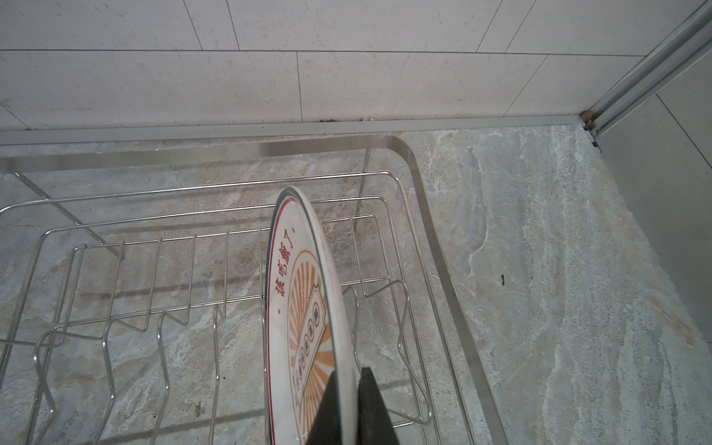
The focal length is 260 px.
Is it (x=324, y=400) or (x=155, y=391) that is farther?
(x=155, y=391)

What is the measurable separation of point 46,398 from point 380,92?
43.6cm

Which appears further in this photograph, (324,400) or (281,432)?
(281,432)

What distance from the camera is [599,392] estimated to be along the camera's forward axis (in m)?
0.250

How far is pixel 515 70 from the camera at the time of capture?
1.164ft

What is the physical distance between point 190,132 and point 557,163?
0.481 meters

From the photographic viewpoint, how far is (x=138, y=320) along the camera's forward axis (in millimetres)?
222

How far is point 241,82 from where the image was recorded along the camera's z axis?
30.8 cm

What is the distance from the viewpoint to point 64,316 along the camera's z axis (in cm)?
21.5

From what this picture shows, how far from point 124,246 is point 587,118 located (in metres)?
0.651

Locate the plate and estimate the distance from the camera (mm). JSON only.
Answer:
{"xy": [305, 308], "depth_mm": 148}

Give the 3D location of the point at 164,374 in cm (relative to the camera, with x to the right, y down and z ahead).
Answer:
(-16.4, 12.2, 20.7)

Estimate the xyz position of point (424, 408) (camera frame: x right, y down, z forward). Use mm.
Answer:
(61, 155, 223)

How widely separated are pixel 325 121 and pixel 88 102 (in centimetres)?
27.8

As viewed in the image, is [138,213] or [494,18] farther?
[494,18]

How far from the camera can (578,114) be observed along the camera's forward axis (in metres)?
0.444

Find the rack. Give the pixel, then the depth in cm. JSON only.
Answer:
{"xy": [428, 212], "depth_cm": 17.7}

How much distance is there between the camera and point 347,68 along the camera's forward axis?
31.6 cm

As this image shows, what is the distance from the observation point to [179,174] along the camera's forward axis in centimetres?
28.8
